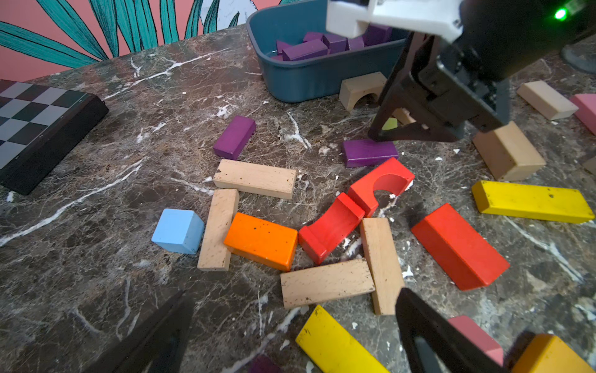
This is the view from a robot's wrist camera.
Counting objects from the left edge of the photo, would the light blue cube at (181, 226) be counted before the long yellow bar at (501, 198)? yes
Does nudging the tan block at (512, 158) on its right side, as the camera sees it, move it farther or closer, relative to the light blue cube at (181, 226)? closer
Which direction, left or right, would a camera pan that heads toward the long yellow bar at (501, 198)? right
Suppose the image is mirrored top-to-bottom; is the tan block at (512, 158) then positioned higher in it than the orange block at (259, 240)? no
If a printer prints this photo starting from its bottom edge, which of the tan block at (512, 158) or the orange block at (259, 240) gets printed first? the orange block
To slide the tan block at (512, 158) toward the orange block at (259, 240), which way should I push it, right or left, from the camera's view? left
